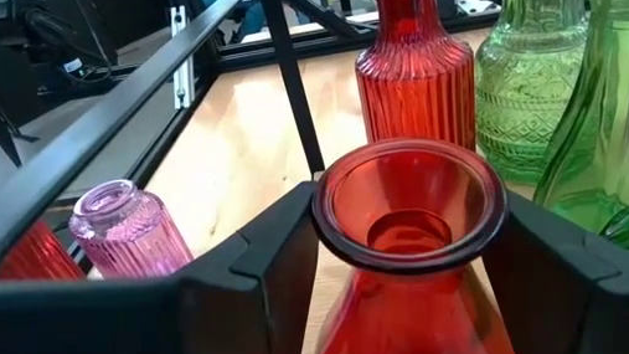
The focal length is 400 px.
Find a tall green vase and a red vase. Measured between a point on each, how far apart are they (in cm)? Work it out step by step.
Tall green vase: pixel (609, 170), depth: about 15.8 cm
Red vase: pixel (413, 70), depth: about 19.3 cm
Difference in the image plane: about 8.5 cm
Depth difference = 19.3 - 15.8 = 3.5 cm
Distance = sqrt(difference in the image plane^2 + depth difference^2) = sqrt(8.5^2 + 3.5^2) = 9.2 cm
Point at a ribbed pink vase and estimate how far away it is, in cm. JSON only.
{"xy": [124, 230], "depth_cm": 22.4}
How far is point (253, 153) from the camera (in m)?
0.399
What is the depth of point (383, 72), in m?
0.198
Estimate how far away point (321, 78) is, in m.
0.531
